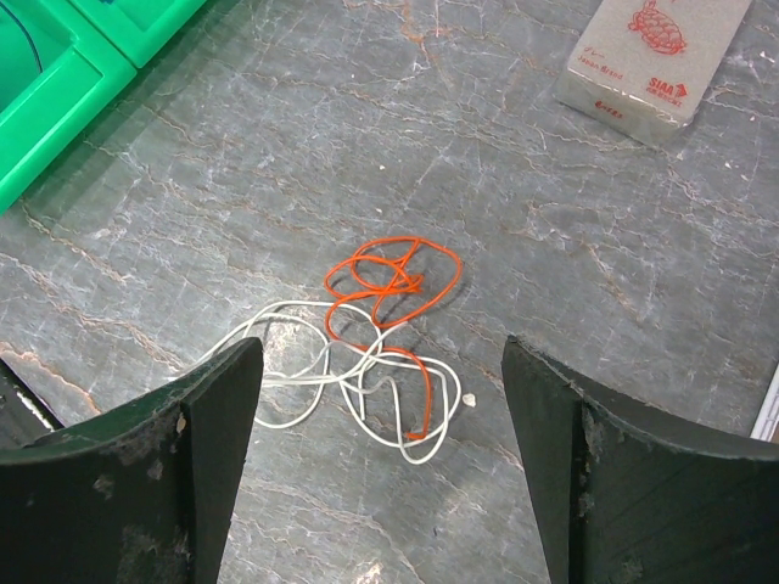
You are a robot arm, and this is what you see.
| remaining stroke from fingertips to the green tray seen at (46, 106) | 15.0 centimeters |
| the sponge box seen at (645, 60) distance from viewpoint | 24.4 centimeters |
| the sponge box seen at (645, 60) left/right of gripper | Right |
| the green tray seen at (46, 106) lateral position vs fingertips | 17.2 centimeters to the left |
